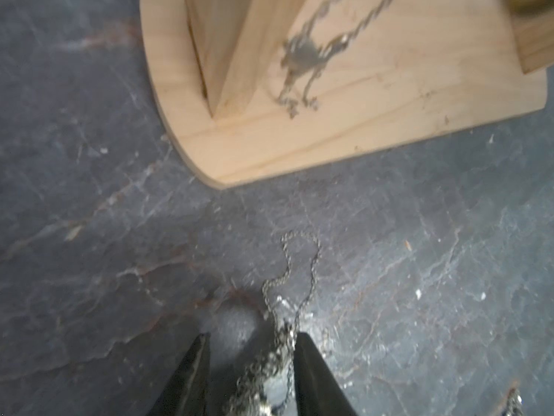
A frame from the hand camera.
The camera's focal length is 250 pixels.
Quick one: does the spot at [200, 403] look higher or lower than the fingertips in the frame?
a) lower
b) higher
a
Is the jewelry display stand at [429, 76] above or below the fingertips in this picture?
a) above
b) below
a
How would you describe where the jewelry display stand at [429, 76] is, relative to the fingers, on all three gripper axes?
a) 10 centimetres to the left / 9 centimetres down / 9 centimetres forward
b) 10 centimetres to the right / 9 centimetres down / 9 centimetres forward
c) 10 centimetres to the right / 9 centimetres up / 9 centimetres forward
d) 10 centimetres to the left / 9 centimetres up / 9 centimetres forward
c
